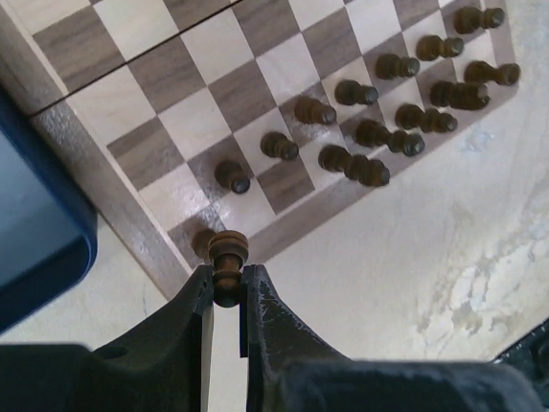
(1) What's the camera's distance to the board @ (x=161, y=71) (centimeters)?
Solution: about 20.7 centimeters
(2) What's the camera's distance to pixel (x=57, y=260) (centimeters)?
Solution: about 23.2 centimeters
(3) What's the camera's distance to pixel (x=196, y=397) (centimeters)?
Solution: about 8.9 centimeters
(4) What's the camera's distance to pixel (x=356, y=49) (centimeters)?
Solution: about 24.5 centimeters
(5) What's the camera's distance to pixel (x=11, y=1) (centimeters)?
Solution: about 17.4 centimeters
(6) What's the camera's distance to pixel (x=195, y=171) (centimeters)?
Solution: about 23.0 centimeters
